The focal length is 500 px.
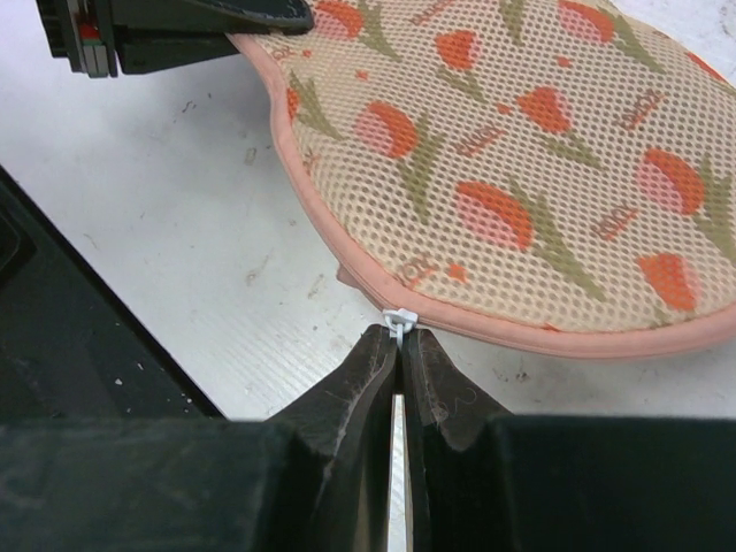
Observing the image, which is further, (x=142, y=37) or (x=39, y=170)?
(x=39, y=170)

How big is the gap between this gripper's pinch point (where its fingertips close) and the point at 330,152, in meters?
0.07

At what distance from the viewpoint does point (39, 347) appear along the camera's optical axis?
0.974ft

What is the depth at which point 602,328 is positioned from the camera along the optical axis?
0.14m

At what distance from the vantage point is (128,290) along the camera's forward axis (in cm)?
29.0

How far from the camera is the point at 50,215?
325 millimetres

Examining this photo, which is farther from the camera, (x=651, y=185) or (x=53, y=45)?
(x=53, y=45)

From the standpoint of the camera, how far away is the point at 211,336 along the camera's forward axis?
0.27m

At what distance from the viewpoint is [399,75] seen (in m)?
0.19

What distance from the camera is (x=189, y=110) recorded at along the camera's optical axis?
31.3 centimetres

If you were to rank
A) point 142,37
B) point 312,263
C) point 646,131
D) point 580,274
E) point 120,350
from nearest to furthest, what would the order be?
point 580,274
point 646,131
point 142,37
point 312,263
point 120,350

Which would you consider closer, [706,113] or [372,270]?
[372,270]

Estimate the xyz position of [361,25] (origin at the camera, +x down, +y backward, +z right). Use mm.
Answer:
(-107, -214, -2)

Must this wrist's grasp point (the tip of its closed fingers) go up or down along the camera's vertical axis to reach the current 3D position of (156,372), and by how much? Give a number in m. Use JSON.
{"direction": "down", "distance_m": 0.032}

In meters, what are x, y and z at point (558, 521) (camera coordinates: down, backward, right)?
(0.015, -0.029, 0.011)

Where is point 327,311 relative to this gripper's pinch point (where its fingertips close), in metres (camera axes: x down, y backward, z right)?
(-0.001, -0.099, -0.029)

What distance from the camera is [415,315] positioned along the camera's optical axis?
0.452 ft

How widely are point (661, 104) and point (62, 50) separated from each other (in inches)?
9.24

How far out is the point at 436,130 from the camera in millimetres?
176

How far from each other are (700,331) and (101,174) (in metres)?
0.33

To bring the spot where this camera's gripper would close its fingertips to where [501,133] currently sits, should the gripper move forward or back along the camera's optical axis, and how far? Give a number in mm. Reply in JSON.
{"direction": "forward", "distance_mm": 27}

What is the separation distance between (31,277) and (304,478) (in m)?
0.33

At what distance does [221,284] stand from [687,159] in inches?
8.73

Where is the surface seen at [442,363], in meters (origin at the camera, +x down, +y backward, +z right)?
(0.019, -0.109, 0.016)

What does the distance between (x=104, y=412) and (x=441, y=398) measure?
243 mm

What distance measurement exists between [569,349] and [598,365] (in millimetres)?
82

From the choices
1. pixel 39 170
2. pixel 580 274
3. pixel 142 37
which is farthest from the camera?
pixel 39 170
